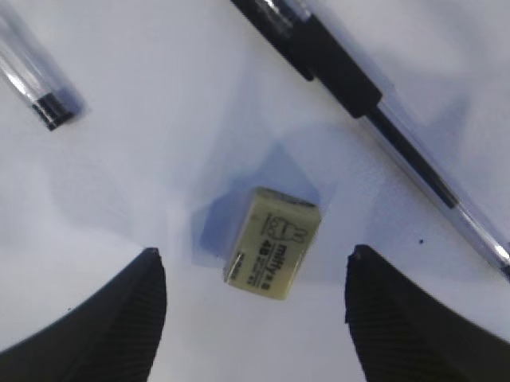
(1) left/right + up/down from the gripper's centerline to the pen at (x=289, y=25)
Measure in cm. Use a full sentence.
Solution: The horizontal and vertical correction to target the pen at (x=289, y=25) is 1.0 cm right and 6.6 cm up.
(2) How far is the yellow eraser at (x=280, y=224) laterally from where the fingertips are? Measure in cm. Use a full sentence.
Solution: The side-to-side move that centers the gripper on the yellow eraser at (x=280, y=224) is 0.9 cm right.
(3) tcp to the pen at (x=289, y=25) along the approach axis, how far
Measure in cm. Use a full sentence.
Solution: The approach-axis offset between the TCP and the pen at (x=289, y=25) is 1.0 cm.
(4) how about the yellow eraser at (x=280, y=224), up or down from the tool axis in the gripper cam? Use a full sentence.
Solution: In image space, the end effector points at the yellow eraser at (x=280, y=224) after moving up.
